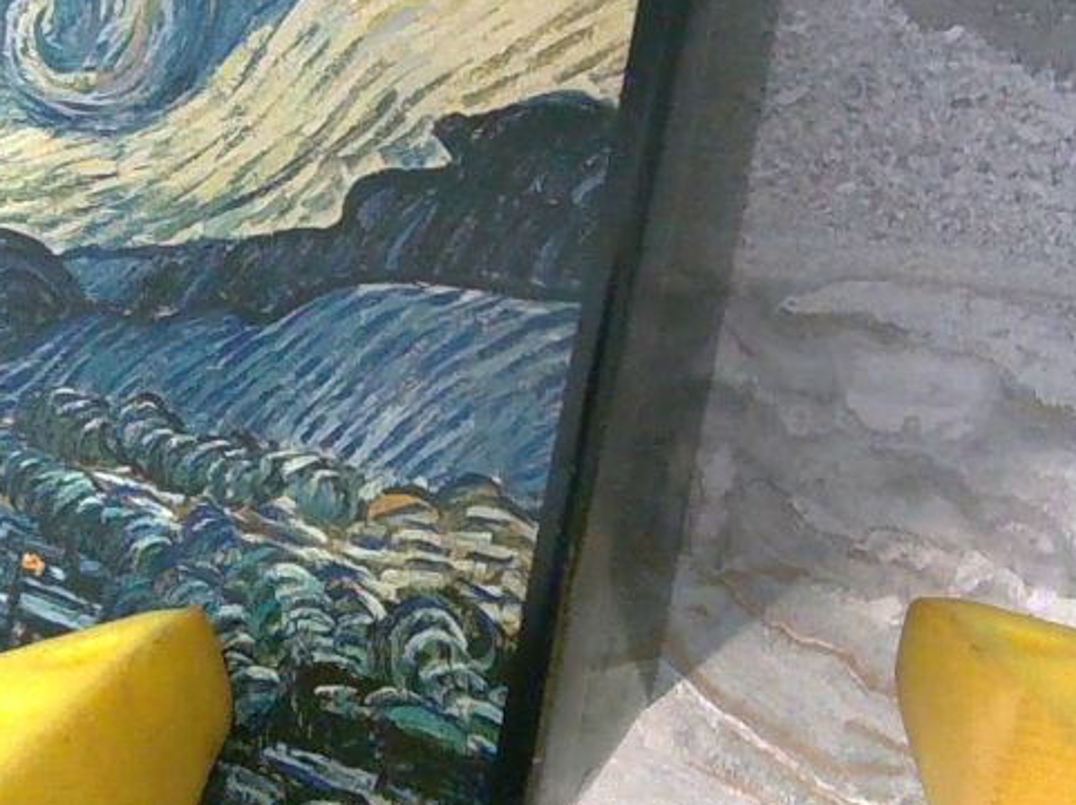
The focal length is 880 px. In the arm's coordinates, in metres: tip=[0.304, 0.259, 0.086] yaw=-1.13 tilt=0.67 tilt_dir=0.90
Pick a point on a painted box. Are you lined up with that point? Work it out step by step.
Painted box: at (244, 126)
Where the gripper would land, going straight down: (558, 649)
Offset right in the picture ~ -0.029 m
Offset up in the picture ~ 0.057 m
Picture right, in the arm's axes = (cos(yaw), sin(yaw)) = (cos(-1.13), sin(-1.13)) = (0.427, -0.904)
Picture up, in the arm's axes = (-sin(yaw), cos(yaw)) = (0.904, 0.427)
Move = offset right * picture right + offset up * picture up = -0.029 * (0.427, -0.904) + 0.057 * (0.904, 0.427) = (0.039, 0.051) m
Target = tip + move = (0.304, 0.259) + (0.039, 0.051) = (0.343, 0.310) m
Length of the move = sqrt(0.039**2 + 0.051**2) = 0.064 m
Lined up (within 0.02 m)? 0.064 >= 0.02, so no
